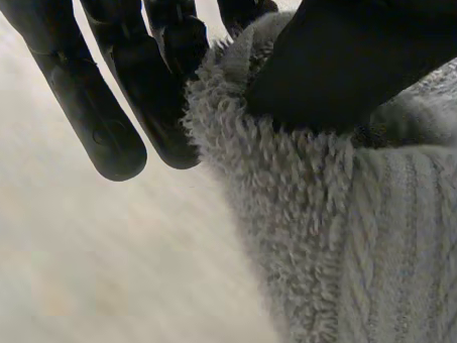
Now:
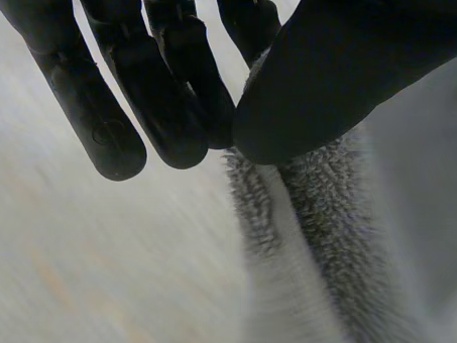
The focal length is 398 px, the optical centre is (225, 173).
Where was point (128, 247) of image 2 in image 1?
[28, 176]
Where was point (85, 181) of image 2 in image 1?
out of view
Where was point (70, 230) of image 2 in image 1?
out of view
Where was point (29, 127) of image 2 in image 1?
out of view
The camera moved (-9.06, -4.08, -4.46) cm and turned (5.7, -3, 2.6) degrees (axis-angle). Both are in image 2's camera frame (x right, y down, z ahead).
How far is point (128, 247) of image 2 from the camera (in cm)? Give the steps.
In image 1: (28, 176)
Lens distortion: small
Without the rotation = (28, 176) rotated by (-5.7, 3, -2.6) degrees = (53, 224)
Shift in x = 53 - 128 = -75 px
Pixels from centre = 53 - 225 = -172 px
Depth = (focal length * move right - pixels from centre * move ahead) / shift = (398 * (-9.06) - (-172) * (-4.46)) / (-75) = (-3605.88 - 767.12) / (-75) = -4373 / (-75) = 58.3 cm
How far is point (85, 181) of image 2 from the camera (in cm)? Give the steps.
In image 1: out of view, so can't triangulate
Estimated depth: about 62.0 cm
